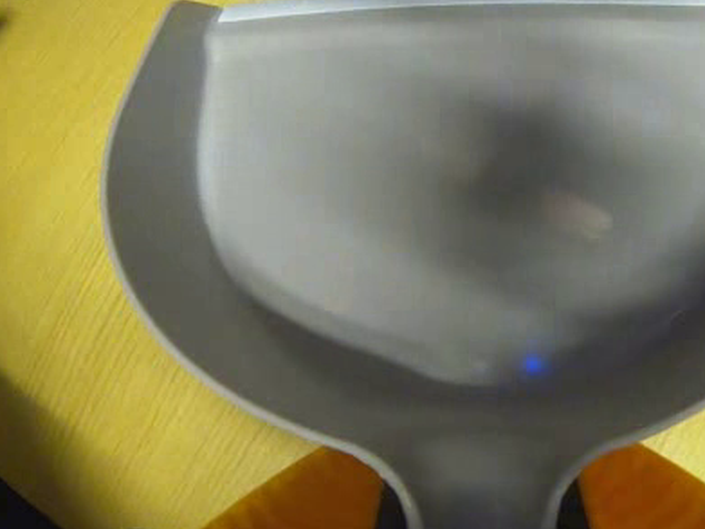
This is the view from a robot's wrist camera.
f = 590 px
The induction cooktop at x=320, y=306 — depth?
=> not in the image
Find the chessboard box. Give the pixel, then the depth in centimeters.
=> no chessboard box in view
